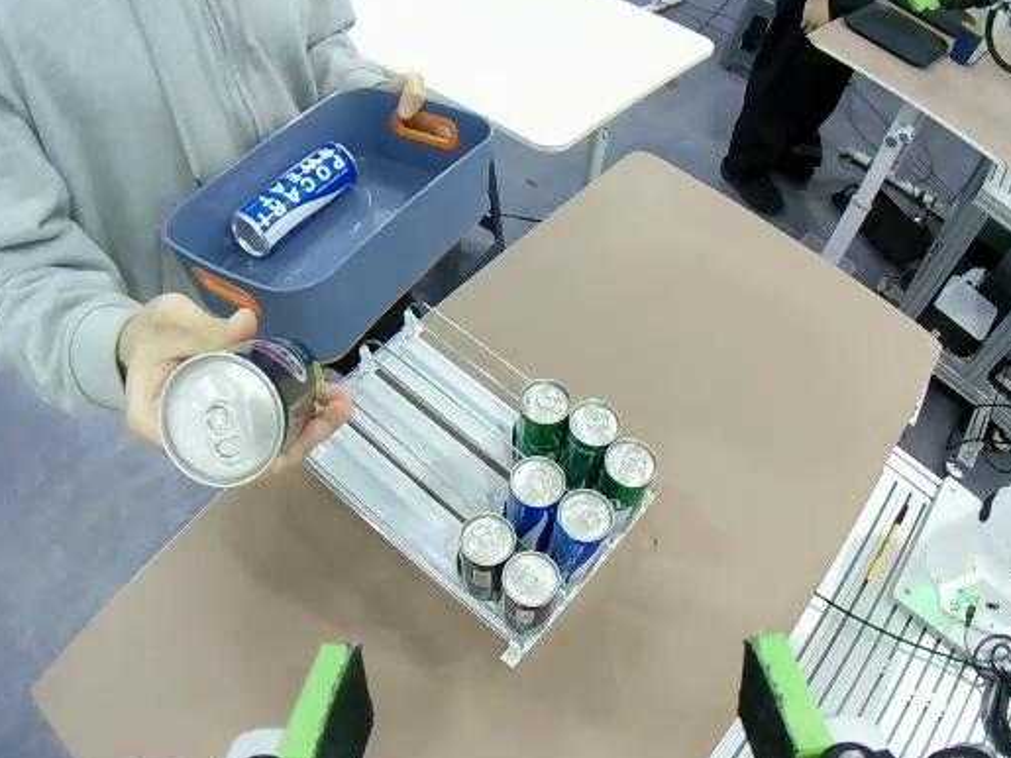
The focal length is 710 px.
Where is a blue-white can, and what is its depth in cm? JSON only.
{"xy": [538, 484], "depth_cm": 64.4}
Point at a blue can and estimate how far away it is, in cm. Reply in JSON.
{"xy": [324, 171], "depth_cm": 64.9}
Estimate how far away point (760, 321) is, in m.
0.96
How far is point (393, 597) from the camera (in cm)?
71.8
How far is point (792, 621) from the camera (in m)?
0.75
